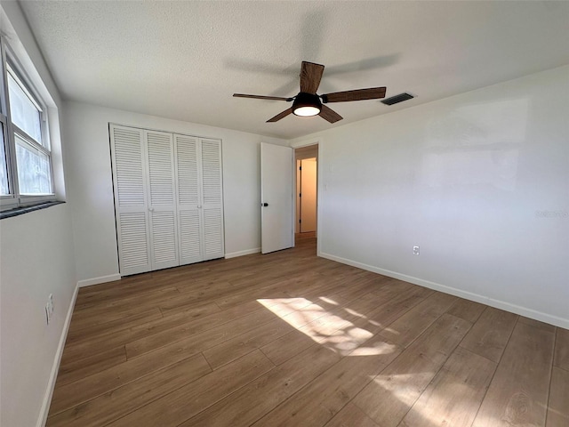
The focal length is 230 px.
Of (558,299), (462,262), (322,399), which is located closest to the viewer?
(322,399)

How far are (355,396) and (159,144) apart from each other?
12.1 ft

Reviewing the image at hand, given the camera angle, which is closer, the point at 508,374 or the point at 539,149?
the point at 508,374

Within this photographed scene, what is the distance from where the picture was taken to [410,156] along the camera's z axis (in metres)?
2.97

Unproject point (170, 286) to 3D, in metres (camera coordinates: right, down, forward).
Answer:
(-1.47, 0.94, 2.89)

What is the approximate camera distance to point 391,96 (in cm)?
258

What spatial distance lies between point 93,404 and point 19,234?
1.04 meters

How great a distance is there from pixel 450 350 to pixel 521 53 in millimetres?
2422

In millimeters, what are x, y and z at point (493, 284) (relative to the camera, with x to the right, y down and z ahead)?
(2240, 756, 2408)

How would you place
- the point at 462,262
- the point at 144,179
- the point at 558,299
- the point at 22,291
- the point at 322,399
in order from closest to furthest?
the point at 22,291 < the point at 322,399 < the point at 558,299 < the point at 462,262 < the point at 144,179

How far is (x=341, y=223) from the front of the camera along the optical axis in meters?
3.89

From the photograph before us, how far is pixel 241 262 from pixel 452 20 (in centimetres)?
370

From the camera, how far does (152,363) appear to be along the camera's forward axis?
5.29 feet

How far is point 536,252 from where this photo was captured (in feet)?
7.10

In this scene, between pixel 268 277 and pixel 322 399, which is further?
pixel 268 277

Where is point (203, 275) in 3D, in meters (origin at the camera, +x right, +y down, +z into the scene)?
(-1.19, 0.90, 3.29)

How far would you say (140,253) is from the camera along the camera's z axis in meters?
3.31

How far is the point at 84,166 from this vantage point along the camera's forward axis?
2.84 m

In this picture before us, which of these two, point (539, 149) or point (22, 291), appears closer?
point (22, 291)

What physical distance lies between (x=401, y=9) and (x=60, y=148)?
3295 mm

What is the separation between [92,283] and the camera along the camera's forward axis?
295cm

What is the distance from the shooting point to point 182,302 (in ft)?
8.21

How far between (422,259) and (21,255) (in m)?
3.63
